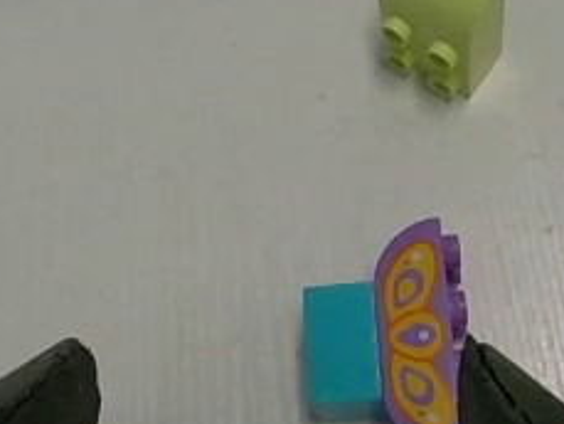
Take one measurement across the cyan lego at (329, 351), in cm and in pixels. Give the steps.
Physical size ≈ 2.0 cm
Opposite edges: (303, 354), (379, 348)
Size in pixels = √((379 - 303)² + (354 - 348)²) = 76 px
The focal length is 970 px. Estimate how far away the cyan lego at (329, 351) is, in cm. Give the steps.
Depth = focal length · physical size / size in pixels = 970 · 2.0 / 76 = 25.5 cm
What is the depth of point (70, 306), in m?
0.300
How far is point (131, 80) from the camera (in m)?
0.322
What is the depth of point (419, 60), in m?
0.294
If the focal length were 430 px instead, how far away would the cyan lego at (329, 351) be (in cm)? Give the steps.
Depth = focal length · physical size / size in pixels = 430 · 2.0 / 76 = 11.3 cm
